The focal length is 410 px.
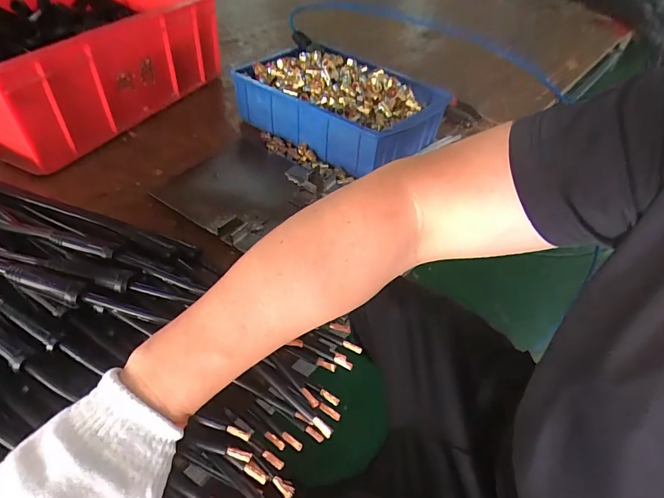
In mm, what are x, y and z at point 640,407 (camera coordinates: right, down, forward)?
(181, 93, 239)

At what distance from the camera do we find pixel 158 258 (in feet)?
1.364

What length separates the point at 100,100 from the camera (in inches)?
23.18

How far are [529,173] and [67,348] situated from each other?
14.80 inches

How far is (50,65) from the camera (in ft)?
1.640

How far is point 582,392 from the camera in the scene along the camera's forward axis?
0.293 metres

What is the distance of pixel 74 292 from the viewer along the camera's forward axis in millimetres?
338

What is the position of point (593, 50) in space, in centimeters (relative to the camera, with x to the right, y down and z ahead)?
(68.7, -52.1, 107.2)

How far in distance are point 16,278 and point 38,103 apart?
0.919 ft

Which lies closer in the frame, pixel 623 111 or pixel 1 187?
pixel 623 111

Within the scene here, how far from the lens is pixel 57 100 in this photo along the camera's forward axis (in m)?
0.529

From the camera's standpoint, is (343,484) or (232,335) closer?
(232,335)

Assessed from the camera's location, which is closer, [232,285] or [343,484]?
[232,285]

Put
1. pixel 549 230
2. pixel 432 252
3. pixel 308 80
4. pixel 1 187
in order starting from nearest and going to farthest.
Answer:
pixel 549 230 → pixel 432 252 → pixel 1 187 → pixel 308 80

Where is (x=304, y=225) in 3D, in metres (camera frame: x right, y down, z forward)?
(-0.020, -0.018, 0.306)

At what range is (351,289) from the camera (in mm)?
319

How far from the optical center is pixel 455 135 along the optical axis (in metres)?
0.708

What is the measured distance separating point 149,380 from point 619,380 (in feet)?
0.998

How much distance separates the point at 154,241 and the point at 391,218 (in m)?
0.265

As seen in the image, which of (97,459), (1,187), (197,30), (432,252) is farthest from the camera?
(197,30)

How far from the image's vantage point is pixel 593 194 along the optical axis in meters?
0.263

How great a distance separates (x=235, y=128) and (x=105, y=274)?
398 millimetres

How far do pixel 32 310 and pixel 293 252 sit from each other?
23.8 cm
